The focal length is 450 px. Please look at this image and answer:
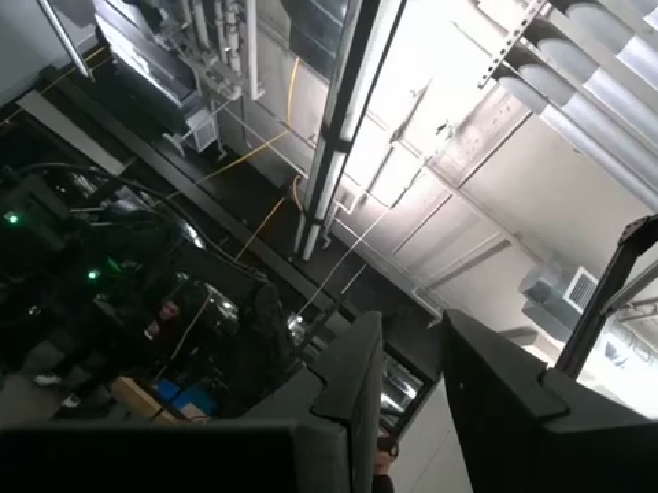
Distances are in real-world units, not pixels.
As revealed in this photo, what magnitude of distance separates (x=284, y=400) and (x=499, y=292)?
11.190 feet

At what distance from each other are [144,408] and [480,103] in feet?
7.056

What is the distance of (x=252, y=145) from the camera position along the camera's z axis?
13.642 ft

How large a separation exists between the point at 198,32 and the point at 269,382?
10.478 ft

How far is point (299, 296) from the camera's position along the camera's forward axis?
13.425 ft

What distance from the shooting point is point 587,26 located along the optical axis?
57.92 inches

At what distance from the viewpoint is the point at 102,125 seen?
13.966 ft

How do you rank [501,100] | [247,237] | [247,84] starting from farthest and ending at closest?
[247,237] → [247,84] → [501,100]

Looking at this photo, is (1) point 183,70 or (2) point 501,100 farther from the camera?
(1) point 183,70

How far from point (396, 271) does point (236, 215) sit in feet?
5.137

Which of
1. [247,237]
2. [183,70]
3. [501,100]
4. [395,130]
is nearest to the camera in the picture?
[501,100]

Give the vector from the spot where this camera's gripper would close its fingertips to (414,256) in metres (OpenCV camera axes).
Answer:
(0.699, 0.067, 3.553)

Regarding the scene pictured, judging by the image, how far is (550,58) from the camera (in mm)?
1642

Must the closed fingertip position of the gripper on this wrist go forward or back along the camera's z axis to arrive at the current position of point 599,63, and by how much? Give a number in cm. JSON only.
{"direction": "forward", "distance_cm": 147.1}

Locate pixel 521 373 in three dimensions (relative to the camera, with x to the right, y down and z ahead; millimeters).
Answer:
(31, 21, 69)

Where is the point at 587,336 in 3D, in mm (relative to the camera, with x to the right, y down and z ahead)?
(481, 168, 776)

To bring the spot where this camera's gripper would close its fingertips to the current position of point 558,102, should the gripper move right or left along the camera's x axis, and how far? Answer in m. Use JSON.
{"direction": "right", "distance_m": 0.928}

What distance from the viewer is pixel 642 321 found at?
101.13 inches

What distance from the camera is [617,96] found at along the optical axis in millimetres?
1578

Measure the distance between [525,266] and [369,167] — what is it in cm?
129.3

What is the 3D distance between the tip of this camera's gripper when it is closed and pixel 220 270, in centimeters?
48.4

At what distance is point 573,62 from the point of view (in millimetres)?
1609

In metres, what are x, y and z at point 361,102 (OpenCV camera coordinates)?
(0.158, -0.689, 2.119)

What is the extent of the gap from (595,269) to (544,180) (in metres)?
0.659

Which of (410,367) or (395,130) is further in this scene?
(410,367)

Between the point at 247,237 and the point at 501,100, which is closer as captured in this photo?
the point at 501,100

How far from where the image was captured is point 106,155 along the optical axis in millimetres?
4200
